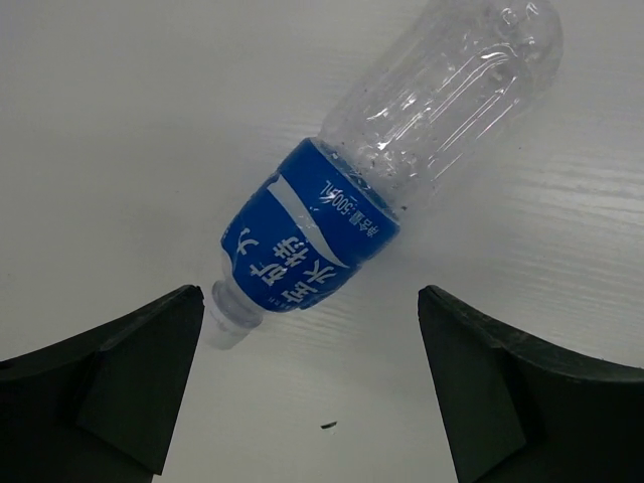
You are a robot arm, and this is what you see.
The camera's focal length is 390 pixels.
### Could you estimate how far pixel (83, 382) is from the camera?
Approx. 3.1 in.

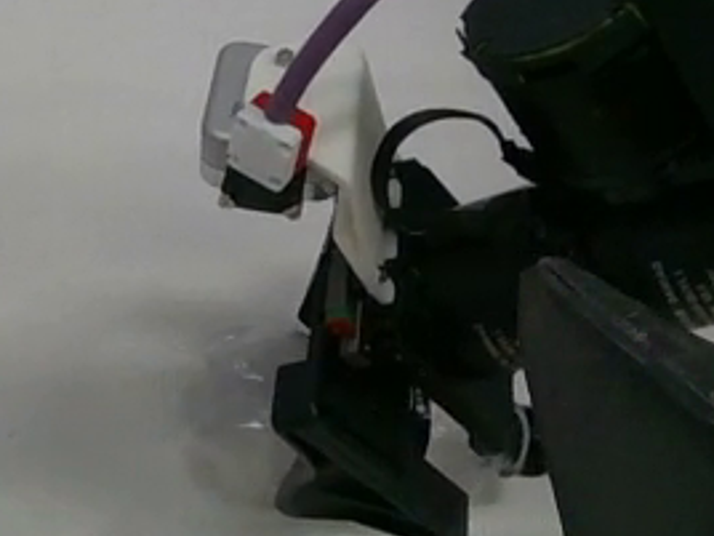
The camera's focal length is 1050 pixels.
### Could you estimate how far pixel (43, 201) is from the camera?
Approx. 17.4 in.

